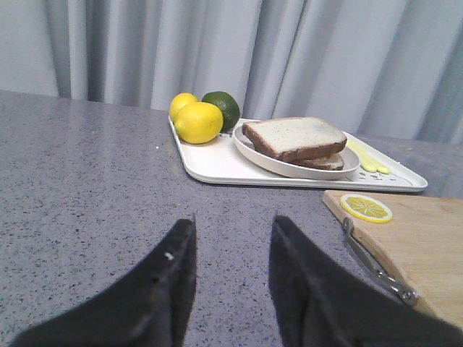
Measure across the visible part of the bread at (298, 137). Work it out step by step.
Actual span ≈ 14.4 cm
Opposite edges: (253, 143), (344, 133)
Span in the image = √((344 - 253)² + (143 - 133)²) = 92 px
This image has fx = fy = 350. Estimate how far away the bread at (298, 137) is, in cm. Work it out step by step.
Depth = focal length · actual span / span in the image = 350 · 14.4 / 92 = 54.8 cm
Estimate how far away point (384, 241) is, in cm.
35.2
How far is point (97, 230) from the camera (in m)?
0.311
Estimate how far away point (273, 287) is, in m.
0.110
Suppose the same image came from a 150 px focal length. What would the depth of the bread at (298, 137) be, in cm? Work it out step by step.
Depth = focal length · actual span / span in the image = 150 · 14.4 / 92 = 23.5 cm
